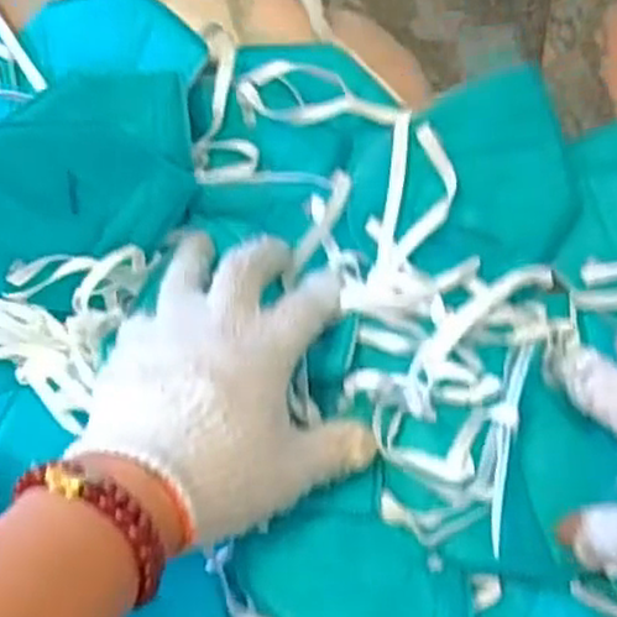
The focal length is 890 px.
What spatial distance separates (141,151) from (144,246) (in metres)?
0.05

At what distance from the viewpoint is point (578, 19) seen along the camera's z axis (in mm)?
483

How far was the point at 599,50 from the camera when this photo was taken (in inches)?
18.98

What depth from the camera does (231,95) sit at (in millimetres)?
473

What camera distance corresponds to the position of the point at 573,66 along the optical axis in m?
0.48

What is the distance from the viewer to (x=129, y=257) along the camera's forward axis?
48.1cm

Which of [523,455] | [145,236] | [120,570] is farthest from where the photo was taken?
[145,236]

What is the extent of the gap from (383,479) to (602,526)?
104mm

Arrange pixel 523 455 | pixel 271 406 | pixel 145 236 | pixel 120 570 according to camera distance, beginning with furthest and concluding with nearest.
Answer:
pixel 145 236 → pixel 523 455 → pixel 271 406 → pixel 120 570

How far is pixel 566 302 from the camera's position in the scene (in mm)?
468

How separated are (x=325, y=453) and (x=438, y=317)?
90mm

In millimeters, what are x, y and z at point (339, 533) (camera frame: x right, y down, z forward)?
(15, 107, 425)

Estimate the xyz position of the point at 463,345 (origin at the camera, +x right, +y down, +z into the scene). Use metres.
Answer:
(0.077, 0.018, 0.443)

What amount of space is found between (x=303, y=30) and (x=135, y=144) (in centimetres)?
12.2

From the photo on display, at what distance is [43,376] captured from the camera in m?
0.46

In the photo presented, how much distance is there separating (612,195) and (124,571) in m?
0.30

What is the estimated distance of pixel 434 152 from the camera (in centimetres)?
44.6

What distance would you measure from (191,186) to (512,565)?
9.89 inches

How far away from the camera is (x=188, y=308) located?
418 millimetres

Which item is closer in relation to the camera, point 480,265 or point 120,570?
point 120,570

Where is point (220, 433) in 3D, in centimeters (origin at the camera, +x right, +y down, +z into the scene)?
(-3.7, 5.2, 37.2)

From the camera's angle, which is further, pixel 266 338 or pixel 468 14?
pixel 468 14

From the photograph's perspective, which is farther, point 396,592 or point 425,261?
point 425,261
